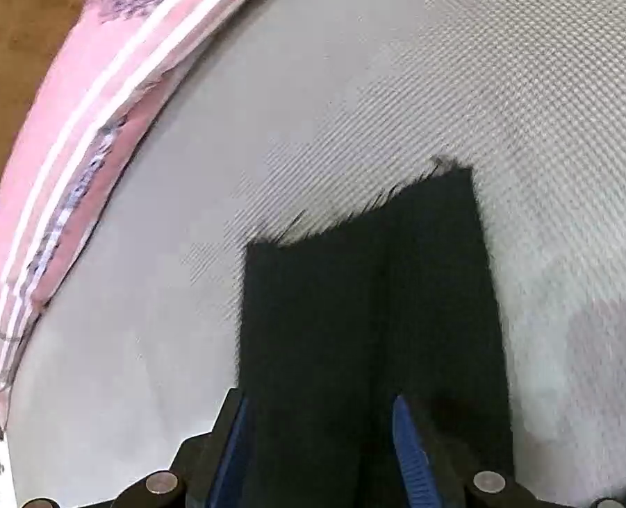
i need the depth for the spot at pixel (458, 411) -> 5.3 inches
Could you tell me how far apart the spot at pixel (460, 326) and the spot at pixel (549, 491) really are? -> 2.6 inches
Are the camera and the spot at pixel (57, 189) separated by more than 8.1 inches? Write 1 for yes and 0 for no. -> 1
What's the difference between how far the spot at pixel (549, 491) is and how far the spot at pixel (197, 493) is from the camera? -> 1.4 inches
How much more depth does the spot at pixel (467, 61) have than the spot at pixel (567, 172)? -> 1.3 inches
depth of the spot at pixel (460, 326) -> 5.6 inches
